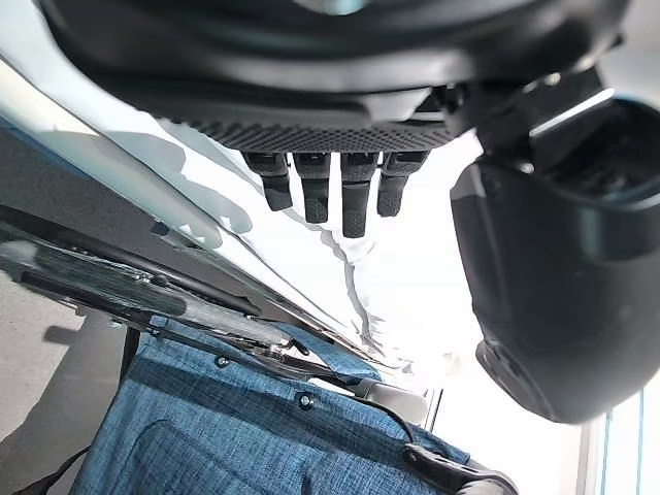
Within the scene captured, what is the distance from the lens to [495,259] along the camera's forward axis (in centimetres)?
7.1

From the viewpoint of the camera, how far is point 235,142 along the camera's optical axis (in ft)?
0.263

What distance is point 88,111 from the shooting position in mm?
161

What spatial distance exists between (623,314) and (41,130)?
0.797 feet

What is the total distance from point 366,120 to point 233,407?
0.354 m

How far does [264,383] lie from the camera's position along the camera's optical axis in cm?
34.0

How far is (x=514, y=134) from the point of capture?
0.060 meters

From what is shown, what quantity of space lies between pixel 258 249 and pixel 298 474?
8.22 inches

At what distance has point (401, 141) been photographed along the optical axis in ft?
0.266

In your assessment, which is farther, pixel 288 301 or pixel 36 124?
pixel 288 301

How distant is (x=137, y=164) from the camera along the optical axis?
192 mm

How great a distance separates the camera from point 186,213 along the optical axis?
0.229 metres

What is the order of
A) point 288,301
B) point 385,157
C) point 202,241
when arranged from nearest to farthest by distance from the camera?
point 385,157
point 202,241
point 288,301

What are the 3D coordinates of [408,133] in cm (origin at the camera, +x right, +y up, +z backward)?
(1.6, 3.1, -7.6)

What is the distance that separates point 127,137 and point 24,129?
46 millimetres

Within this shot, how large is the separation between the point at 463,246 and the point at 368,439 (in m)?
0.262

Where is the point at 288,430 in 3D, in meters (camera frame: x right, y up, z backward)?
(-0.055, -0.169, -0.307)

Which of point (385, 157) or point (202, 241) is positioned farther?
point (202, 241)

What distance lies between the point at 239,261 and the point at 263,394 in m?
0.151

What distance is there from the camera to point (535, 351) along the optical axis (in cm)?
7.2

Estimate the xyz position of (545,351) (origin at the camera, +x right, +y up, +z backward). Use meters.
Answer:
(0.046, -0.021, -0.071)

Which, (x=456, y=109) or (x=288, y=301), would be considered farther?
(x=288, y=301)

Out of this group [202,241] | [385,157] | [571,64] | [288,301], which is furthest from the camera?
[288,301]
